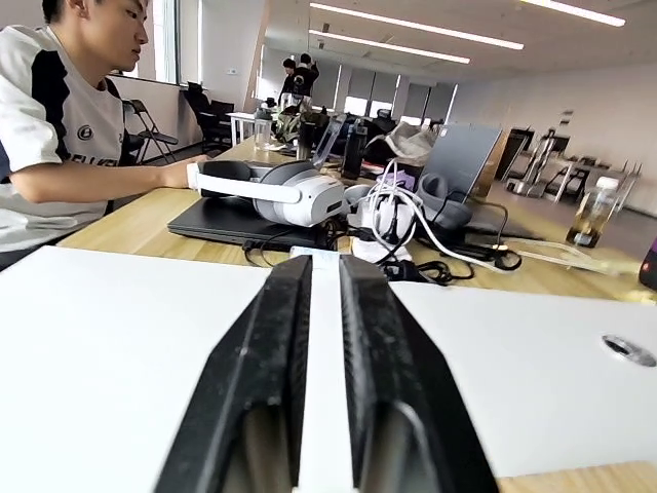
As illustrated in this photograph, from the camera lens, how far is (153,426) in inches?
8.69

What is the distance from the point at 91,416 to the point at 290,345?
247 mm

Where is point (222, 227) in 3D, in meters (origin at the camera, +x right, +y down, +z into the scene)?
(-0.177, -0.050, 0.526)

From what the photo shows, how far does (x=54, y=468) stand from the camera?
187 millimetres

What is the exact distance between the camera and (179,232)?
1.667 feet

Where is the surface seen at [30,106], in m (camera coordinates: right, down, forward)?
(-0.549, -0.278, 0.566)

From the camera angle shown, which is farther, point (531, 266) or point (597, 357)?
point (531, 266)

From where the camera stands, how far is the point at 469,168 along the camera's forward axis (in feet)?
2.511

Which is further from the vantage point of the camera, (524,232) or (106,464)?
(524,232)

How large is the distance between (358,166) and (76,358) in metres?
1.109

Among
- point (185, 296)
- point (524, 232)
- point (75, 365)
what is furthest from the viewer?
point (524, 232)

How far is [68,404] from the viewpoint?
226 mm

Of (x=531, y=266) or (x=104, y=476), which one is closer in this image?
(x=104, y=476)

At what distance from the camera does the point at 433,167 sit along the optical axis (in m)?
0.954

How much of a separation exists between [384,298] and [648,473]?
28.4 cm

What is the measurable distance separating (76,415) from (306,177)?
1.409 feet

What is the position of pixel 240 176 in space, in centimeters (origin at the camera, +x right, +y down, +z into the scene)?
(-15.9, -14.9, 57.5)

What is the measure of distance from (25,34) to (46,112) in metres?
0.169

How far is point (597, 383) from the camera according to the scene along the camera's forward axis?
12.86 inches

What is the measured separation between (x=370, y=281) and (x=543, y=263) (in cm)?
72.7

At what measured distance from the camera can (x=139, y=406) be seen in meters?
0.233

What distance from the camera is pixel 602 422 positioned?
278 mm

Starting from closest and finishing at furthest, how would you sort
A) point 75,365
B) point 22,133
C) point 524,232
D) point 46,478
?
1. point 46,478
2. point 75,365
3. point 22,133
4. point 524,232
